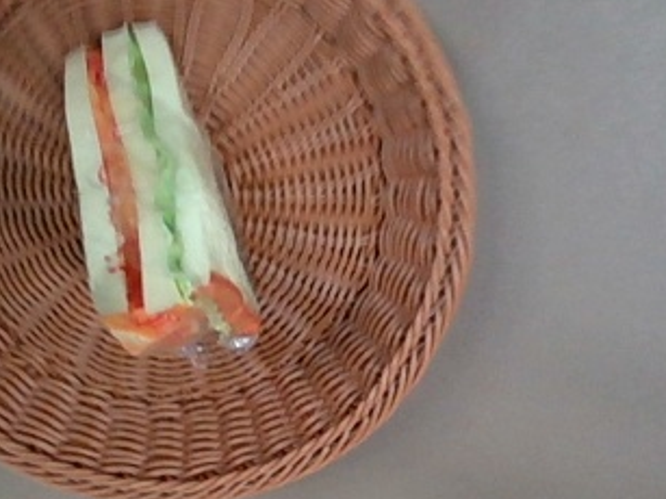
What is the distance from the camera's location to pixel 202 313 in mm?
319

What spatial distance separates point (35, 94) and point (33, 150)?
0.088 feet

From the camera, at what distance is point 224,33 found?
0.388 m

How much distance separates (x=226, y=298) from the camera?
0.328 m

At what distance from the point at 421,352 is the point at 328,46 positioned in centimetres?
14.6

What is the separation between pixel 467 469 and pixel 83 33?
300 mm

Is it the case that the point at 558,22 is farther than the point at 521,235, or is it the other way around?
the point at 521,235

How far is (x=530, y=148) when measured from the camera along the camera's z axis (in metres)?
0.414

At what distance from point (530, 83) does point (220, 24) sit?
14.8 cm

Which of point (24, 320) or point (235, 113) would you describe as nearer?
point (235, 113)

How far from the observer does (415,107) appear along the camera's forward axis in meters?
0.361

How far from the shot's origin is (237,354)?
0.429 m

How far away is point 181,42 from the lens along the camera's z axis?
39.1 centimetres

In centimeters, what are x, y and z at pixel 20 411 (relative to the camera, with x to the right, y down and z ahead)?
(-15.5, 8.0, 40.9)

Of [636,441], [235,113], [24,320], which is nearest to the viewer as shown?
[235,113]

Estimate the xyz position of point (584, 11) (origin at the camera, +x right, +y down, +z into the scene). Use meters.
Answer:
(0.116, -0.110, 0.397)

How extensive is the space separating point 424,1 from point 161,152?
0.148 m

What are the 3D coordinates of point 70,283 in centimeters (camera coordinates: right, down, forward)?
(-13.1, 1.7, 41.6)

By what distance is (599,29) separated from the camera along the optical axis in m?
0.399

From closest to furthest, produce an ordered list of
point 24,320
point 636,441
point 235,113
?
point 235,113 → point 24,320 → point 636,441

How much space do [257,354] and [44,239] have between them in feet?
0.394

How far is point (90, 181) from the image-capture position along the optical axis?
33.0 centimetres
